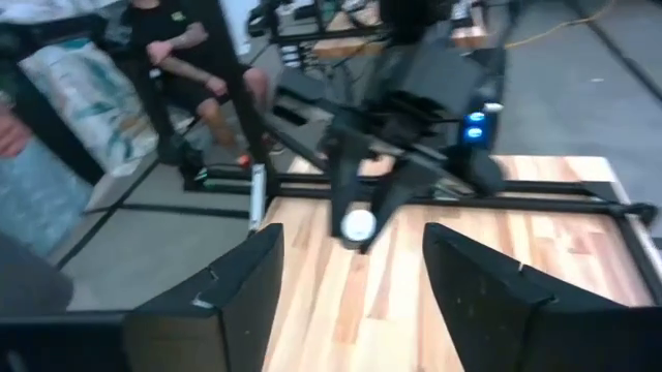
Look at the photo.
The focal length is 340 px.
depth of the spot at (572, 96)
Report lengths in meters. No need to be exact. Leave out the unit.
2.47
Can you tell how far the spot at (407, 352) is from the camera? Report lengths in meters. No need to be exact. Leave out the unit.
0.53
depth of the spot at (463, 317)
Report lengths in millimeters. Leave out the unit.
87
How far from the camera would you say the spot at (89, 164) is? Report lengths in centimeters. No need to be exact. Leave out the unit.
249
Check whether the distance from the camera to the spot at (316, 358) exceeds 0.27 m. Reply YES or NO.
YES.
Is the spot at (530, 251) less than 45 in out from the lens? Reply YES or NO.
YES.
